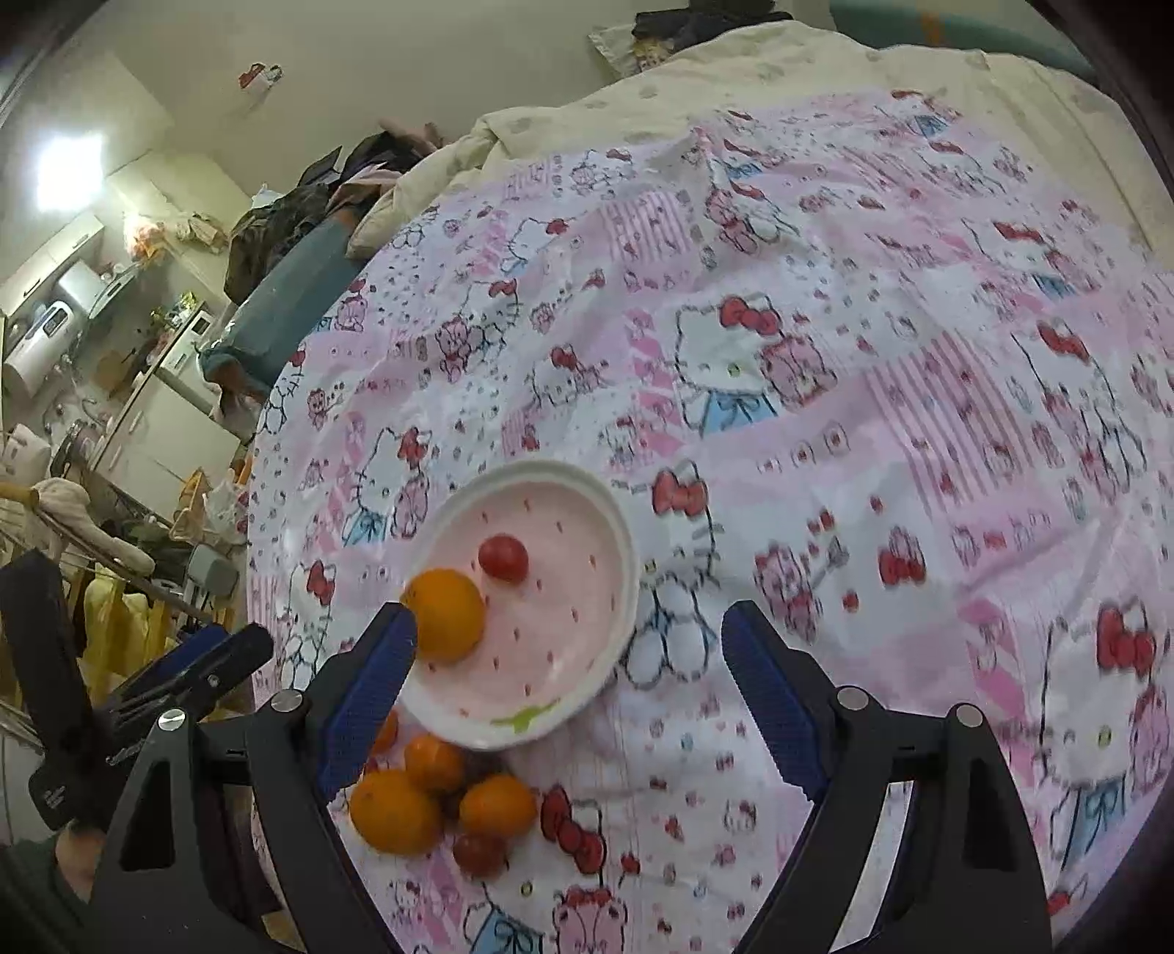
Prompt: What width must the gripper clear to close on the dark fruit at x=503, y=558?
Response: 3.7 centimeters.

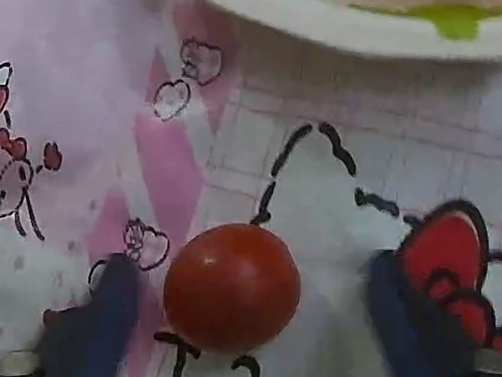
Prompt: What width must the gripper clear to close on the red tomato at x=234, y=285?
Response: 3.2 centimeters.

